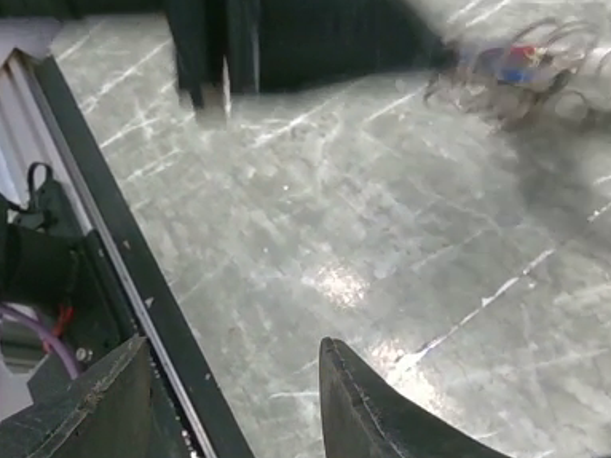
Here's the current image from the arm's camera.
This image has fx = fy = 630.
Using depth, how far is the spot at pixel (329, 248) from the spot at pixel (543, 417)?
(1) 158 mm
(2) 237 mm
(1) 158 mm
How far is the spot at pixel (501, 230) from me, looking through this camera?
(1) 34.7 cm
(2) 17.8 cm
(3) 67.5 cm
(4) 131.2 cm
(1) 34.7 cm
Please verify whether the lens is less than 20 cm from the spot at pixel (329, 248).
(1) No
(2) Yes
(1) No
